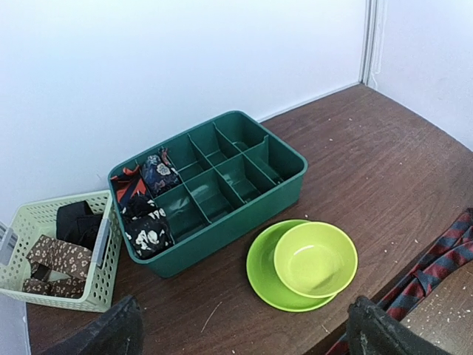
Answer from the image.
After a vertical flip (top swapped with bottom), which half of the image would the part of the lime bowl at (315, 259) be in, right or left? Right.
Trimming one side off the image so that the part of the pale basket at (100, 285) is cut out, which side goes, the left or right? Left.
